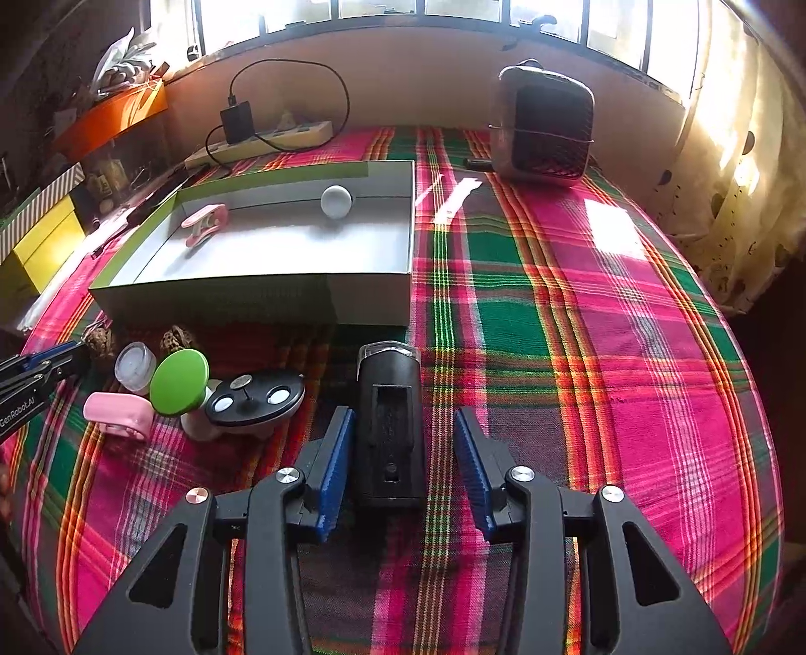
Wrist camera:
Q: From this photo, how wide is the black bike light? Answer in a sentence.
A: The black bike light is roughly 23 millimeters across.
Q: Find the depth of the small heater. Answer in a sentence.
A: The small heater is at a depth of 232 millimeters.
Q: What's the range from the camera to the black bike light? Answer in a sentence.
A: The photo places the black bike light at a depth of 107 millimeters.
